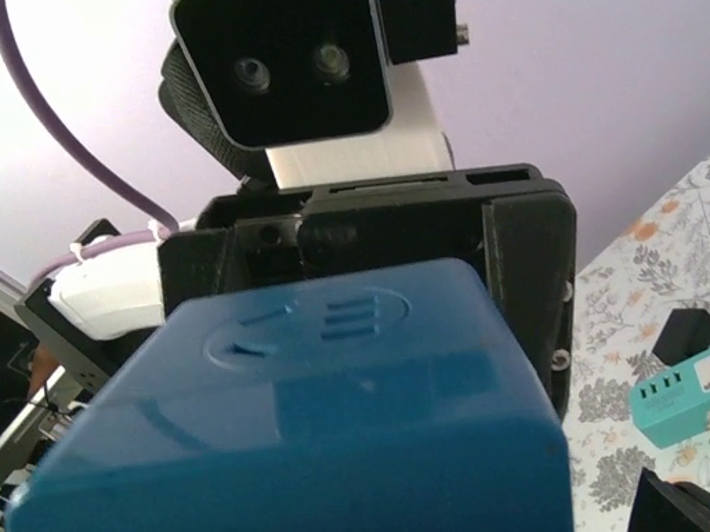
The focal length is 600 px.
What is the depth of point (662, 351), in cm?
52.8
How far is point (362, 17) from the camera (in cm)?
12.2
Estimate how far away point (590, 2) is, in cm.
67.2
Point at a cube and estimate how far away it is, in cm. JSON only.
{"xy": [305, 455], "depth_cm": 5.6}
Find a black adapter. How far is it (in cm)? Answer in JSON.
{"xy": [685, 333], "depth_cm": 51.9}
